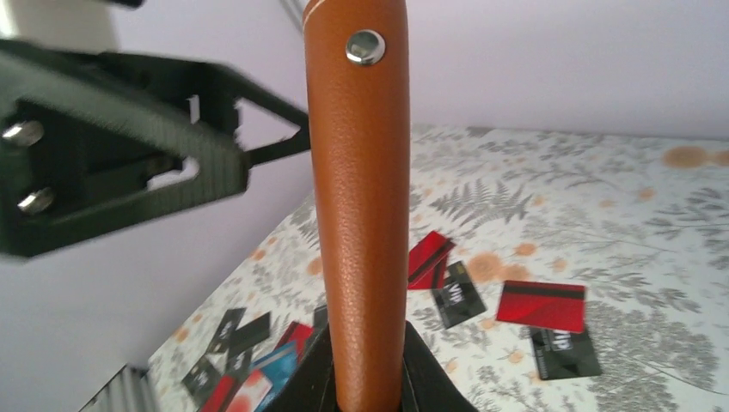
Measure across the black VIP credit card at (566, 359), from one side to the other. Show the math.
Actual span ≈ 4.4 cm
Edges: (563, 331), (568, 378)
Apparent span = √((568 - 563)² + (378 - 331)²) = 47 px
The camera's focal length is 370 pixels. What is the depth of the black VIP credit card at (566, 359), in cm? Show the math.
Distance = focal length × actual span / apparent span = 370 × 4.4 / 47 = 34.6 cm
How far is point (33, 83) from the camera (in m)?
0.10
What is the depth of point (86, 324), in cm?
65.3
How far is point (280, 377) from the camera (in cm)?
50.0
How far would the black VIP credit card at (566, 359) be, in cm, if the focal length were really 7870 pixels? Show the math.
Distance = focal length × actual span / apparent span = 7870 × 4.4 / 47 = 736.8 cm
